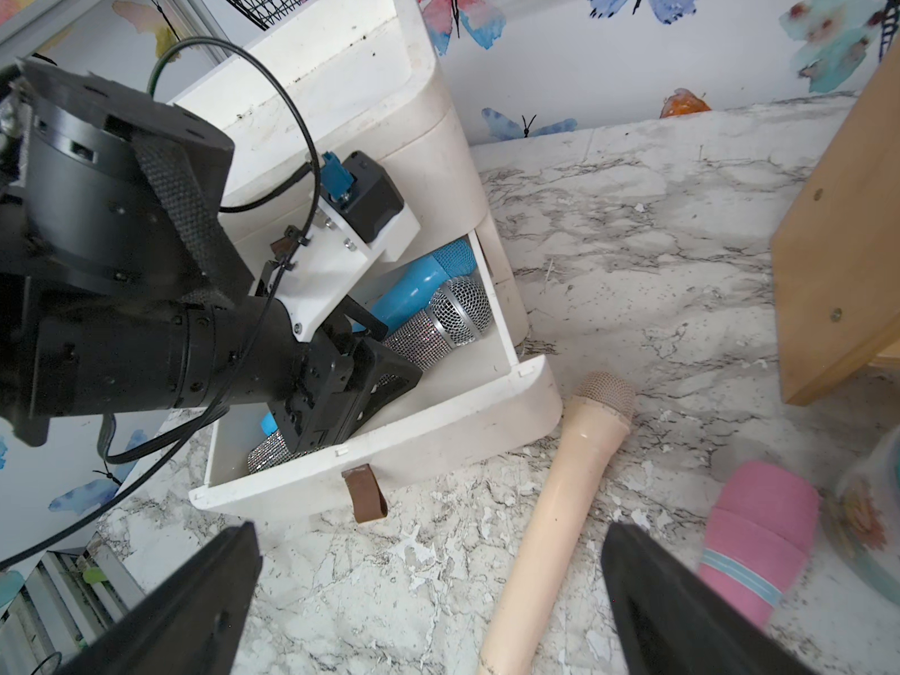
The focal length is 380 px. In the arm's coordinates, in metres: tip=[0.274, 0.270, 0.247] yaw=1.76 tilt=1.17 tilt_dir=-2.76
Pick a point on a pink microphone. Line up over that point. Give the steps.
Pink microphone: pixel (763, 518)
Going straight down, the gripper lands at: (558, 618)
Gap right in the image ≈ 0.130 m
Gap up in the image ≈ 0.039 m
Image right, in the arm's axes = (cos(yaw), sin(yaw)) = (cos(1.76), sin(1.76)) = (-0.188, 0.982)
Image up, in the arm's axes = (-sin(yaw), cos(yaw)) = (-0.982, -0.188)
Move = gap right · image right + gap up · image up = 0.130 · (-0.188, 0.982) + 0.039 · (-0.982, -0.188) = (-0.063, 0.120) m
Goal = tip + move = (0.274, 0.270) + (-0.063, 0.120) = (0.211, 0.390) m
Distance to move = √((-0.063)² + 0.120²) = 0.136 m
Lined up to begin with (within 0.02 m)? 0.136 ≥ 0.02, so no
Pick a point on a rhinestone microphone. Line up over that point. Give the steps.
Rhinestone microphone: pixel (451, 324)
Going straight down, the gripper lands at: (558, 618)
Gap right in the image ≈ -0.023 m
Gap up in the image ≈ 0.157 m
Image right, in the arm's axes = (cos(yaw), sin(yaw)) = (cos(1.76), sin(1.76)) = (-0.188, 0.982)
Image up, in the arm's axes = (-sin(yaw), cos(yaw)) = (-0.982, -0.188)
Move = gap right · image right + gap up · image up = -0.023 · (-0.188, 0.982) + 0.157 · (-0.982, -0.188) = (-0.150, -0.052) m
Goal = tip + move = (0.274, 0.270) + (-0.150, -0.052) = (0.124, 0.218) m
Distance to move = √((-0.150)² + (-0.052)²) = 0.159 m
Lined up to begin with (within 0.02 m)? 0.159 ≥ 0.02, so no
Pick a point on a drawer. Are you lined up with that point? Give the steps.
Drawer: pixel (481, 406)
Going straight down, the gripper lands at: (558, 618)
Gap right in the image ≈ -0.003 m
Gap up in the image ≈ 0.084 m
Image right, in the arm's axes = (cos(yaw), sin(yaw)) = (cos(1.76), sin(1.76)) = (-0.188, 0.982)
Image up, in the arm's axes = (-sin(yaw), cos(yaw)) = (-0.982, -0.188)
Move = gap right · image right + gap up · image up = -0.003 · (-0.188, 0.982) + 0.084 · (-0.982, -0.188) = (-0.082, -0.019) m
Goal = tip + move = (0.274, 0.270) + (-0.082, -0.019) = (0.192, 0.251) m
Distance to move = √((-0.082)² + (-0.019)²) = 0.084 m
Lined up (within 0.02 m)? 0.084 ≥ 0.02, so no
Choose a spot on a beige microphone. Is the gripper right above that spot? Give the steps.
Beige microphone: pixel (598, 415)
Going straight down, the gripper lands at: (558, 618)
Gap right in the image ≈ 0.060 m
Gap up in the image ≈ 0.111 m
Image right, in the arm's axes = (cos(yaw), sin(yaw)) = (cos(1.76), sin(1.76)) = (-0.188, 0.982)
Image up, in the arm's axes = (-sin(yaw), cos(yaw)) = (-0.982, -0.188)
Move = gap right · image right + gap up · image up = 0.060 · (-0.188, 0.982) + 0.111 · (-0.982, -0.188) = (-0.120, 0.038) m
Goal = tip + move = (0.274, 0.270) + (-0.120, 0.038) = (0.154, 0.308) m
Distance to move = √((-0.120)² + 0.038²) = 0.126 m
Lined up (within 0.02 m)? 0.126 ≥ 0.02, so no
